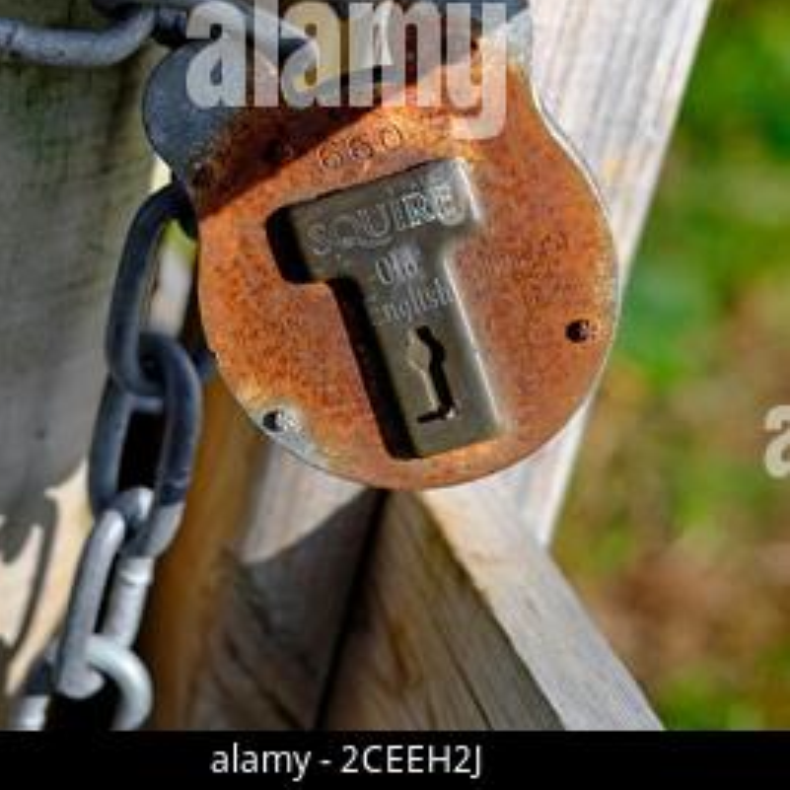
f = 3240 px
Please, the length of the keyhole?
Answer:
Roughly 1.4 cm
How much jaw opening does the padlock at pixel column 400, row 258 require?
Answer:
Roughly 6.2 cm
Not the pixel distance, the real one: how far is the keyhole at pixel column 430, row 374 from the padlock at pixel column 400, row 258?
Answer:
Roughly 1.9 cm
